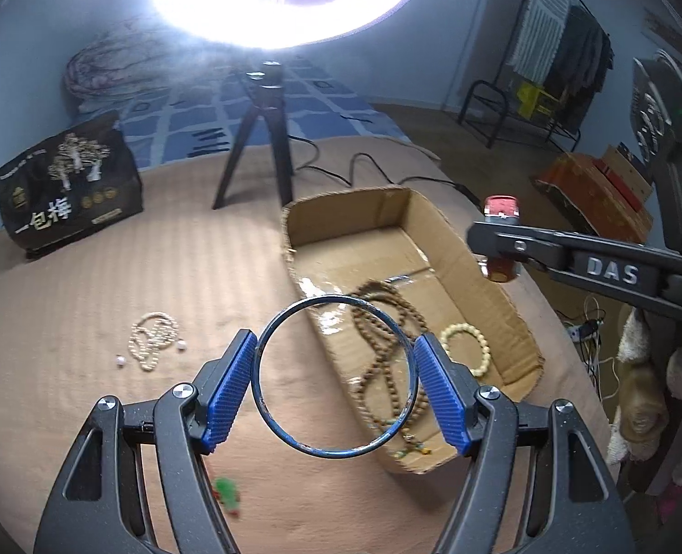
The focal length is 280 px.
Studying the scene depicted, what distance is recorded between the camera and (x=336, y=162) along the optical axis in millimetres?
436

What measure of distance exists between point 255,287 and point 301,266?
0.054m

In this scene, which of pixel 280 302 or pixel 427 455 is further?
pixel 280 302

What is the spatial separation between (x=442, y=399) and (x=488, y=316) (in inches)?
8.53

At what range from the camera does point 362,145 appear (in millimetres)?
487

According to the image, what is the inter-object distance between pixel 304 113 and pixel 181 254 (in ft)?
1.564

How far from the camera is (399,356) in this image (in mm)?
254

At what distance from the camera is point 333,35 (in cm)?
19.0

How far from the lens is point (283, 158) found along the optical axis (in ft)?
0.919

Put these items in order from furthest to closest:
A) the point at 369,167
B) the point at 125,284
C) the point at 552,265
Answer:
the point at 369,167 → the point at 125,284 → the point at 552,265

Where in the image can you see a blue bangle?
[260, 388]

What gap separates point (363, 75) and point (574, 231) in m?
1.510

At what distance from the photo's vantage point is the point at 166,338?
228 mm

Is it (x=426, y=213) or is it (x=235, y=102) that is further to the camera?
(x=235, y=102)

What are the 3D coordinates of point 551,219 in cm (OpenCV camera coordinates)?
(108.5, -28.0, 112.5)

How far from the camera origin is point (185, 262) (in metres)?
0.283

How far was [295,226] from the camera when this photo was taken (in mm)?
291

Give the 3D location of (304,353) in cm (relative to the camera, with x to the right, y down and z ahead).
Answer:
(-3.3, 7.0, 24.8)
